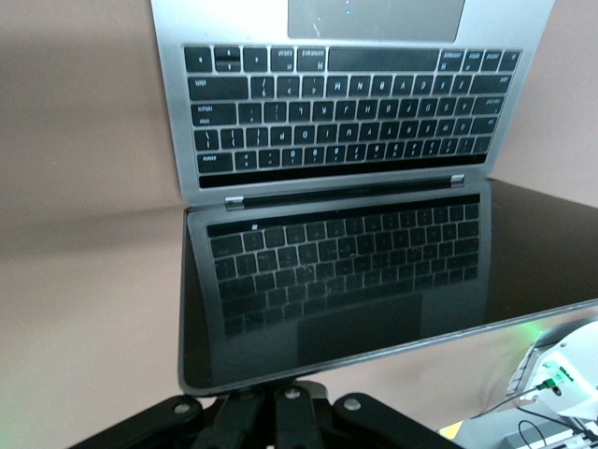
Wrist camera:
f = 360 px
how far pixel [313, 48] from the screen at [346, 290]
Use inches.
7.1 inches
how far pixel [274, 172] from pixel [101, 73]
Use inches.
5.4 inches
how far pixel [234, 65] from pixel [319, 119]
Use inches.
3.0 inches
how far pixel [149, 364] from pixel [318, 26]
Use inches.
14.3 inches
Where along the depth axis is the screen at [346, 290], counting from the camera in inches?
6.8 inches
